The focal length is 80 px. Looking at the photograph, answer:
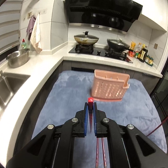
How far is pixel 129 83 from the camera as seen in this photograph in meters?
0.56

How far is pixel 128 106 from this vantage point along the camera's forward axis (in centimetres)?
38.5

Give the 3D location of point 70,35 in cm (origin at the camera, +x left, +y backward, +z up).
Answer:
(22.7, -110.3, 78.3)

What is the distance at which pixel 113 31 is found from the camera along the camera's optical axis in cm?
98.1

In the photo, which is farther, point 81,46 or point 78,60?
point 81,46

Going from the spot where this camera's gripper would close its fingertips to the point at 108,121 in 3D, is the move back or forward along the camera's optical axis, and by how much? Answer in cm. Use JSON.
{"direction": "back", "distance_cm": 6.0}

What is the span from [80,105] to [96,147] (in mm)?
216

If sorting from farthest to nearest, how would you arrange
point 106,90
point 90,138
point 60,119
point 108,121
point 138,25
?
1. point 138,25
2. point 106,90
3. point 60,119
4. point 90,138
5. point 108,121

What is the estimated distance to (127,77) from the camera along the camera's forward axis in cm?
37.1

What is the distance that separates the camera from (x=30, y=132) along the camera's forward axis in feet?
0.94

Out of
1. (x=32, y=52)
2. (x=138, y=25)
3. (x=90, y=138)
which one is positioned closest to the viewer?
(x=90, y=138)

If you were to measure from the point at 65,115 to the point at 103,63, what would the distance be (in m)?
0.60

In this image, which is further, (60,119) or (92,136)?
(60,119)

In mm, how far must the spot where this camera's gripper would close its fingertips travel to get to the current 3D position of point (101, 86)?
236

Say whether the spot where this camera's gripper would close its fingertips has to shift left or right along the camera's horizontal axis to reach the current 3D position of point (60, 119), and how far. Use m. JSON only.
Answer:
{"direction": "left", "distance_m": 0.117}

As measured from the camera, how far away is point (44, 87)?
1.534 feet

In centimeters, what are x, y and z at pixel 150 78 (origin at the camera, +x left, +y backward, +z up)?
(-87.7, -78.5, 6.7)

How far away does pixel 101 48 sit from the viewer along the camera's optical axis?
1106 millimetres

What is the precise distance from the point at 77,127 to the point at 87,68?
2.520 feet

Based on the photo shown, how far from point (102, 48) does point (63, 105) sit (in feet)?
3.60

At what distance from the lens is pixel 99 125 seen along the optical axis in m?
0.07

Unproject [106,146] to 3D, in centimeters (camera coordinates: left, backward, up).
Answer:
(-8.2, -23.1, -24.6)

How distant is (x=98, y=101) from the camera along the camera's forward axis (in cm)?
41.0

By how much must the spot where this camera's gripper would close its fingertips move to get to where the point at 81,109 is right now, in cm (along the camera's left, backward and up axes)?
(2.5, -23.8, -8.8)

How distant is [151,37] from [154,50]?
0.975 ft

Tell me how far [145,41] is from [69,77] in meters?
1.45

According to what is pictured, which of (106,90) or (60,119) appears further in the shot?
(106,90)
